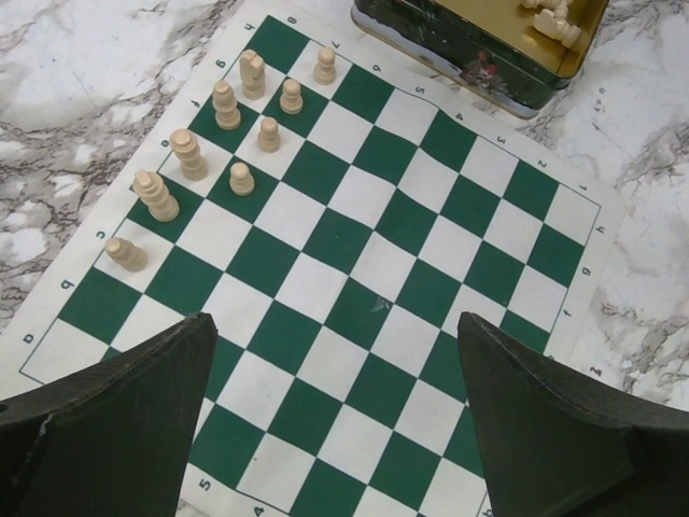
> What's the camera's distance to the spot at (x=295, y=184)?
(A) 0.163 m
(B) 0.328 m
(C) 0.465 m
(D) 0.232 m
(B)
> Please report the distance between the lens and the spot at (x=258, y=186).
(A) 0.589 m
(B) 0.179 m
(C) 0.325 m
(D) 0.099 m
(C)
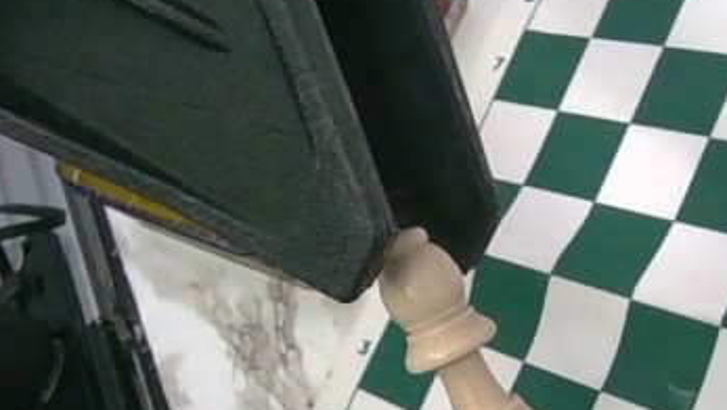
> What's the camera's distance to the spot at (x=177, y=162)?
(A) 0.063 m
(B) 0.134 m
(B)
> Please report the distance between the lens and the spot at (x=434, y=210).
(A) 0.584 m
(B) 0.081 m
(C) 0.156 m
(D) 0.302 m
(C)
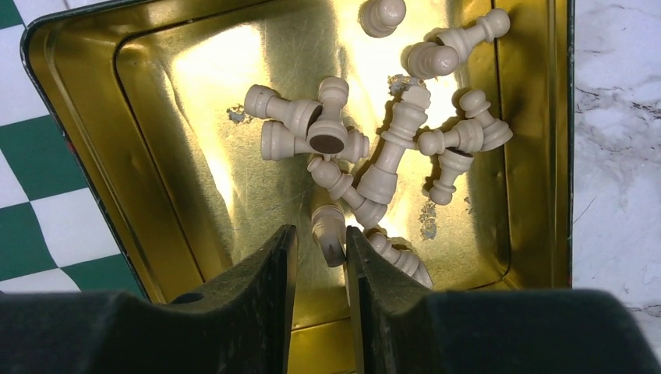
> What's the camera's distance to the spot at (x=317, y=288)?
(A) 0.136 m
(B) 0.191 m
(B)
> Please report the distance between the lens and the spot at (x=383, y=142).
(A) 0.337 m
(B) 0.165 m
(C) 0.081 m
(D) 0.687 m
(B)
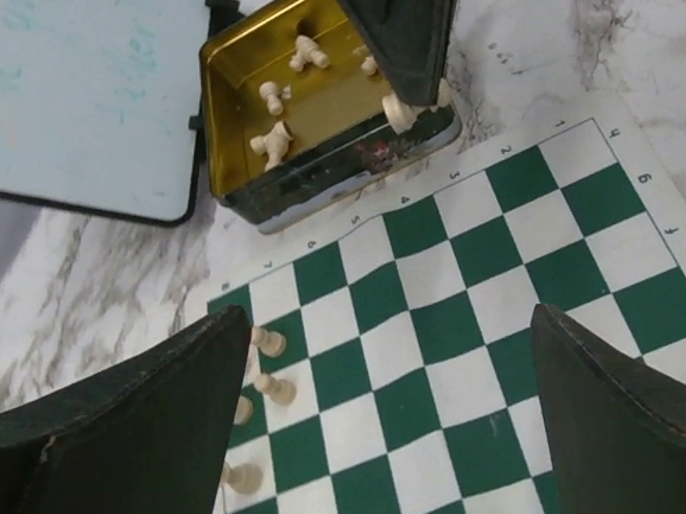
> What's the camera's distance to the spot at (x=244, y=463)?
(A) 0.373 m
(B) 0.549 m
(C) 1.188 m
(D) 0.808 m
(A)
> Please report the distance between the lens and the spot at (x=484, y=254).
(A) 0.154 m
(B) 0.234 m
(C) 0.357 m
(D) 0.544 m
(C)
